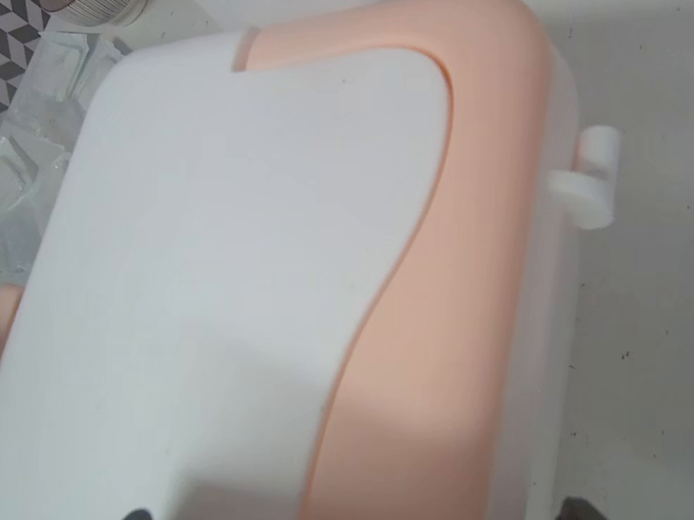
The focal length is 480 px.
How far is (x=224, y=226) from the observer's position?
0.116 meters

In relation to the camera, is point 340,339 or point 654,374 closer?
point 340,339

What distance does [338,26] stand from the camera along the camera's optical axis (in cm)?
12.0

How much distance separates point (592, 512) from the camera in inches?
3.31

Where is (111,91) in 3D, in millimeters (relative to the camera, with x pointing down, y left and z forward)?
(-53, 80, 156)

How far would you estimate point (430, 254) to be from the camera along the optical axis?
3.63 inches

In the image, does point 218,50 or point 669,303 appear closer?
point 218,50

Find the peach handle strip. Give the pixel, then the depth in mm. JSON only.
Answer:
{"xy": [423, 333], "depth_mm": 88}

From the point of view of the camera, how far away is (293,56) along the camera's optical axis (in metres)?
0.123

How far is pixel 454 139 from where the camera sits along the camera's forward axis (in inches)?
3.83

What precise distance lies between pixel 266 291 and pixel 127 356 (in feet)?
0.143

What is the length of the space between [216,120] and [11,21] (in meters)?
0.599

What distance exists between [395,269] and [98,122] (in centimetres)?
11.9

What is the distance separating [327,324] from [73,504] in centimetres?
7.8

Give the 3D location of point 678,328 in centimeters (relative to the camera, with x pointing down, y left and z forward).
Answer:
(2.6, -13.6, 20.3)

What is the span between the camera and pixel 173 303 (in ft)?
0.380

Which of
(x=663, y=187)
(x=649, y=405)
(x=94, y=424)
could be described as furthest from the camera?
(x=663, y=187)

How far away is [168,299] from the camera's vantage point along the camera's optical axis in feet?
0.384
